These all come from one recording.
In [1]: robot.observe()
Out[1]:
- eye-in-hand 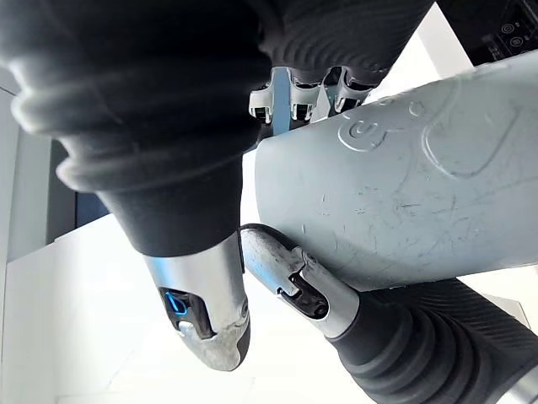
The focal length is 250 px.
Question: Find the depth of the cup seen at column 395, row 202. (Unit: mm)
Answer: 94 mm

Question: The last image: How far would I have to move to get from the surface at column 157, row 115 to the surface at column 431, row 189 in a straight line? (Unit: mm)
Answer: 91 mm

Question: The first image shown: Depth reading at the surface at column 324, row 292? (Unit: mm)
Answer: 94 mm

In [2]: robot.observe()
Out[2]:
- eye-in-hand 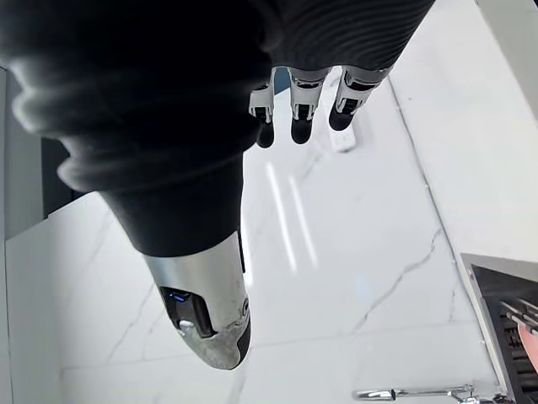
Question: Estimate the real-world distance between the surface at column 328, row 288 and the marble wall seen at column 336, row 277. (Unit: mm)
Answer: 44 mm

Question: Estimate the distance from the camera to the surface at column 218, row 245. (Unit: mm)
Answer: 68 mm

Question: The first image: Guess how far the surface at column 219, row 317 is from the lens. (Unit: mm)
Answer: 75 mm

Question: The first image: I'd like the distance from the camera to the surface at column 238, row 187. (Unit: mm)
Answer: 66 mm

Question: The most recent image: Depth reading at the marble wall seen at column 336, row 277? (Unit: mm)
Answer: 796 mm

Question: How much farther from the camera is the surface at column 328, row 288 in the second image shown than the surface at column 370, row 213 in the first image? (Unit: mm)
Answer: 705 mm

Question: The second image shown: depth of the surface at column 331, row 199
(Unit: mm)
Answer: 842 mm

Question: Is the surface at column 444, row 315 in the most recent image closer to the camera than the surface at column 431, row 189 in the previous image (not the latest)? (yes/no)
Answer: No

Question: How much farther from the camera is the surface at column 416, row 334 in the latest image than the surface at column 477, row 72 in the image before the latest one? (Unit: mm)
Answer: 600 mm

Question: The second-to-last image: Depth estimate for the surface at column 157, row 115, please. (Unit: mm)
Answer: 44 mm

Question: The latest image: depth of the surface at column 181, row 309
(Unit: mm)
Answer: 72 mm

